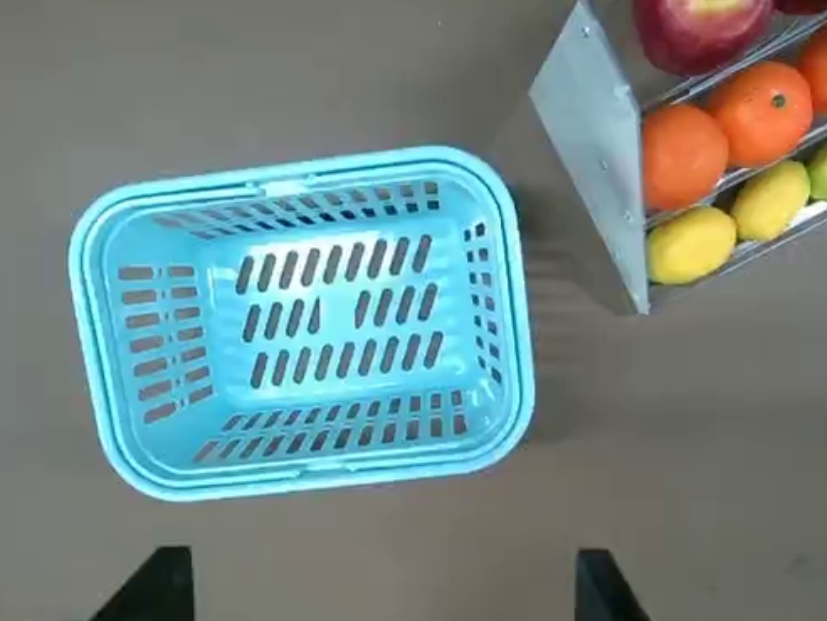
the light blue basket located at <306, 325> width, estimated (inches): 12.5
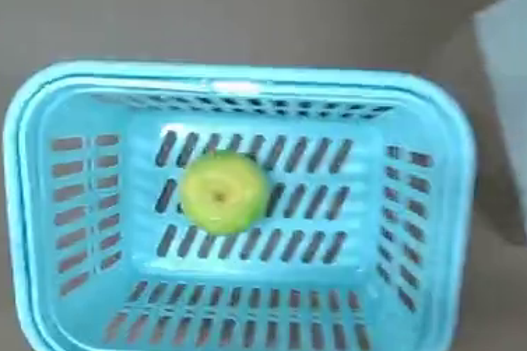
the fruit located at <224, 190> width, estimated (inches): 3.1
